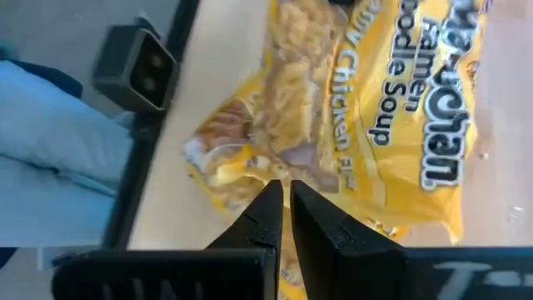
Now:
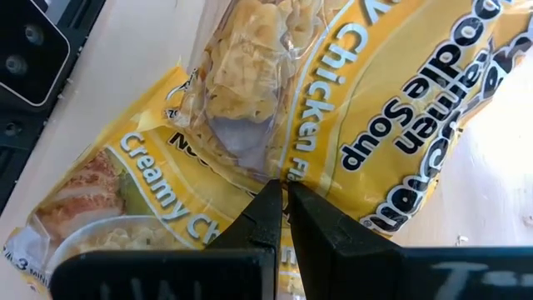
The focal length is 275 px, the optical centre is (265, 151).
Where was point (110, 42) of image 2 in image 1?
[201, 55]
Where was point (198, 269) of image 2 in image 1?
on the gripper
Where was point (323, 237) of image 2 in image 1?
on the gripper
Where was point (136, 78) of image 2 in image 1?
[222, 82]
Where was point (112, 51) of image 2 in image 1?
[202, 61]
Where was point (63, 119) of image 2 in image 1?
[176, 118]
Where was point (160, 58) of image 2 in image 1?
[238, 63]
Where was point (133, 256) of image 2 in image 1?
on the gripper
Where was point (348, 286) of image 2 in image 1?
on the gripper
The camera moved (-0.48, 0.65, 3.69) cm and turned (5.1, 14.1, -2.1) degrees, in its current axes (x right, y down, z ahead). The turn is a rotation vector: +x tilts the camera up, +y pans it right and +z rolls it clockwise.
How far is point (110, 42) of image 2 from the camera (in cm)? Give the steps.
Same point in image 1: (201, 55)
Lens distortion: small
With the camera's turn undone = (201, 55) rotated by (-5.1, -14.1, 2.1) degrees = (130, 71)
Shift in y = 71 - 42 = 29 px
Pixels from centre = 71 - 151 = -80 px
Depth = (focal length * move down - pixels from centre * move ahead) / shift = (275 * 0.65 - (-80) * 3.69) / 29 = (178.75 - (-295.2)) / 29 = 473.95 / 29 = 16.3 cm
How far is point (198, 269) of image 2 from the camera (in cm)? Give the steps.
Same point in image 1: it moves with the camera, so can't triangulate
Depth by eye ≈ 3.5 cm
